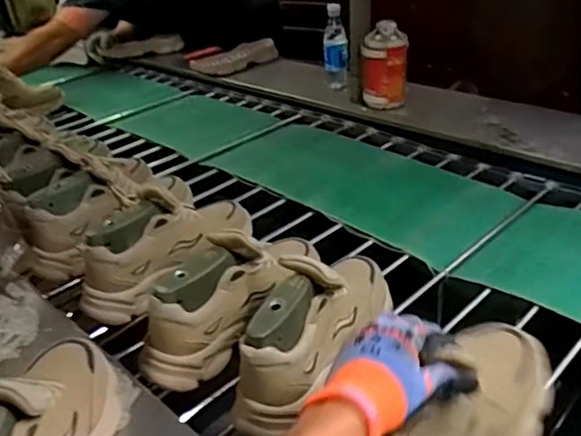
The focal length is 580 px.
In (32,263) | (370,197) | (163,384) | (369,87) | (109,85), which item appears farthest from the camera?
(109,85)

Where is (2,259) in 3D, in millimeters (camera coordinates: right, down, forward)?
(-444, 65, 887)

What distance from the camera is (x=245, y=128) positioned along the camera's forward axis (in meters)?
1.426

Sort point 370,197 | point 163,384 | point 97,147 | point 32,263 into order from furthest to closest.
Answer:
point 97,147, point 370,197, point 32,263, point 163,384

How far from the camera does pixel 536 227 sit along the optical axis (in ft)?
3.136

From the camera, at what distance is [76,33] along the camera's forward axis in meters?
1.755

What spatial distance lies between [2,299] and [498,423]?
0.686 metres

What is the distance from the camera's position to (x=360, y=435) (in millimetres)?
415

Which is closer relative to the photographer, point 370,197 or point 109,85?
point 370,197

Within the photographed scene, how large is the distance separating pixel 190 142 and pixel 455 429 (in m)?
0.990

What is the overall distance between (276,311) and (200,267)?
0.132 m

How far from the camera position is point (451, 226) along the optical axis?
3.307 feet

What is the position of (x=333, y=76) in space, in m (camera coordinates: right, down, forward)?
(0.114, -0.379, 1.534)

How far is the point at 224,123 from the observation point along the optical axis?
4.745ft

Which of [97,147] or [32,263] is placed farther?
[97,147]

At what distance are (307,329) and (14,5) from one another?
7.986 ft

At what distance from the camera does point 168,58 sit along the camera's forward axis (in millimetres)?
1939

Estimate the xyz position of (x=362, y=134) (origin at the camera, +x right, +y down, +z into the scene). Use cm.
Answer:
(16.9, -19.5, 134.8)

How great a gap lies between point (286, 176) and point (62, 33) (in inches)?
38.28

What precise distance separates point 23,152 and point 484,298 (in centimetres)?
85.1

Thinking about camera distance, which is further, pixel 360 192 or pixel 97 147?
pixel 97 147

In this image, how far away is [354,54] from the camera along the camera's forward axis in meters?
1.357

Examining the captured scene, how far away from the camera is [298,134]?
4.462 feet
